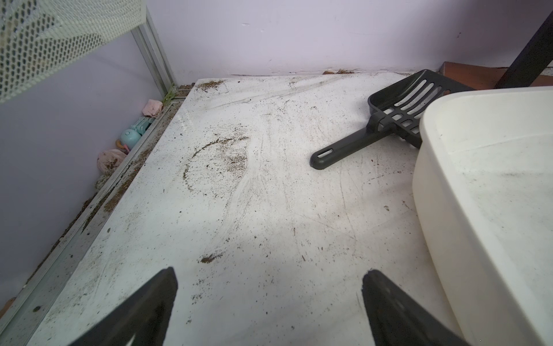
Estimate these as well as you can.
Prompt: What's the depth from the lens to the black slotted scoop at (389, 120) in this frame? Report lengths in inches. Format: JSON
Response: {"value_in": 9.6}

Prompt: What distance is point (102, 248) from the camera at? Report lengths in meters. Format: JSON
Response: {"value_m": 0.195}

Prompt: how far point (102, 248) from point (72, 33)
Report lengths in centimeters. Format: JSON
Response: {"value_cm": 17.7}

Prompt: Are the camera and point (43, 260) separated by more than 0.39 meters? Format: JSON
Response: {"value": false}

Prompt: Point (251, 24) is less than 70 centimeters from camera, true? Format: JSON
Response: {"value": true}

